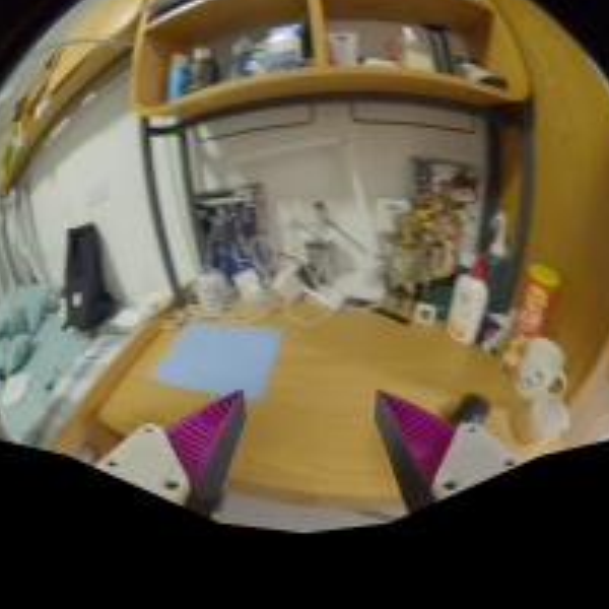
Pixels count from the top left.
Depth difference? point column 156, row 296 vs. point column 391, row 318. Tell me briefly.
Looks like 26.8 cm.
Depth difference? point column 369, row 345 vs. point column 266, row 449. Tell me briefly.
Looks like 18.0 cm.
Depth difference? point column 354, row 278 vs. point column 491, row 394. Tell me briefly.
Looks like 37.5 cm.
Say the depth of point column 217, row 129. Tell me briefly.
62.8 cm from the camera.
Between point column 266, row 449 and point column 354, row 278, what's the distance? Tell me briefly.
Just about 53.3 cm.
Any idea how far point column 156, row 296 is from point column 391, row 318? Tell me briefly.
They're about 80.9 cm apart.
